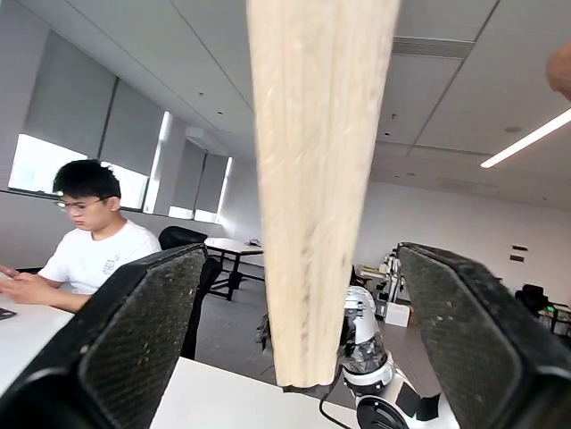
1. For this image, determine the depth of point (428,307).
approximately 77 mm
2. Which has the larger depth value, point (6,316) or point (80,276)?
point (80,276)
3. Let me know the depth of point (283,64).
approximately 73 mm
